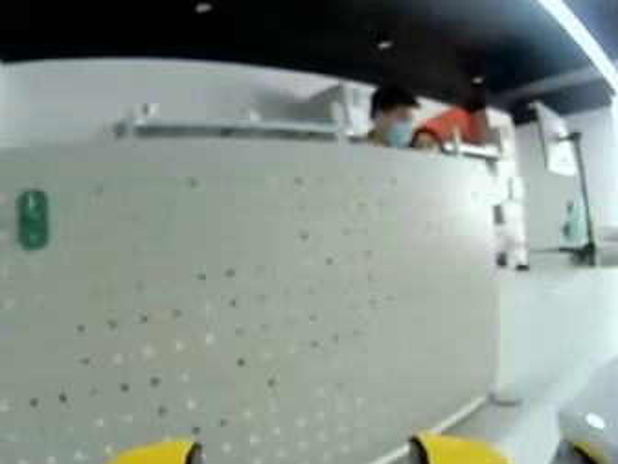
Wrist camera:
- nearer the camera? the surface at (352,440) or the surface at (192,334)
- The surface at (192,334).
- Depth reading at the surface at (396,70)?
- Approx. 348.9 cm.
- If I'm looking through this camera, how far away is the surface at (118,428)?
- Approx. 25.5 cm.
- What is the distance between the camera and the surface at (526,273)?
- Approx. 163.2 cm.
- What's the z-distance of the surface at (457,37) from the camera?
- Approx. 312.2 cm.
- What's the distance from my viewpoint to the surface at (377,407)?
- Approx. 40.2 cm.
- Not the pixel distance, the real one: how far is the surface at (377,407) from the surface at (118,428)?
- Approx. 27.5 cm.
